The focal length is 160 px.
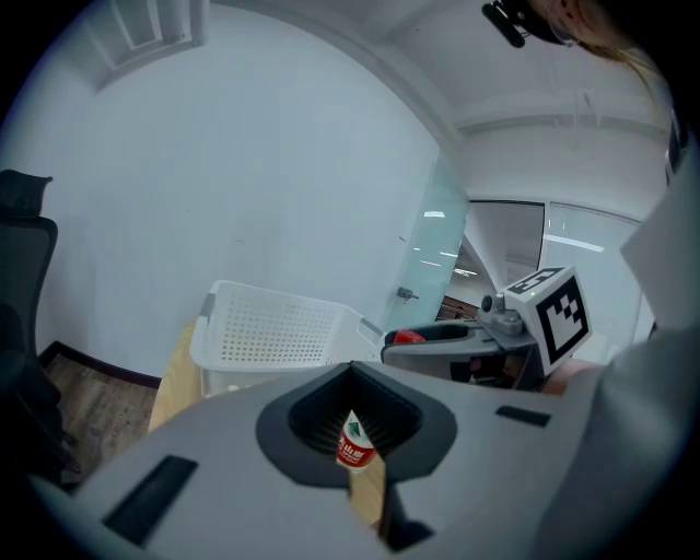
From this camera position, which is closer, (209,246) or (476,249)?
(209,246)

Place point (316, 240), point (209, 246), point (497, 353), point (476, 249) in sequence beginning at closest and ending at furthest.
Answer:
point (497, 353)
point (209, 246)
point (316, 240)
point (476, 249)

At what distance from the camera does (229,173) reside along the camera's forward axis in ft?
1.878

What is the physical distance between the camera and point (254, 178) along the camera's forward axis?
2.110ft

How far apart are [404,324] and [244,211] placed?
61.26 inches

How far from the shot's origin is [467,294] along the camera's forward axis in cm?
398.3

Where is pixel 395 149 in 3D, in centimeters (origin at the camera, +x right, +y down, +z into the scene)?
(33.6, -98.0, 101.4)

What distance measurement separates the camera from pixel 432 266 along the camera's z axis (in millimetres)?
1557

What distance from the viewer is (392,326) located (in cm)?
145.9

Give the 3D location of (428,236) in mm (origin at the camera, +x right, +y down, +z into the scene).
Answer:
(716, -404, 1404)

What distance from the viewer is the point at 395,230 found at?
1222mm

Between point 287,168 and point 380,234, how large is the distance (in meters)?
0.730

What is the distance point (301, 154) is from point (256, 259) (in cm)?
59.4

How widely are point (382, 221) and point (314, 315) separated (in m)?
0.923

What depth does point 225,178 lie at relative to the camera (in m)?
0.573

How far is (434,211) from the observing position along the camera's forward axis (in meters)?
1.368

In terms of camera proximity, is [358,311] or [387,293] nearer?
[358,311]
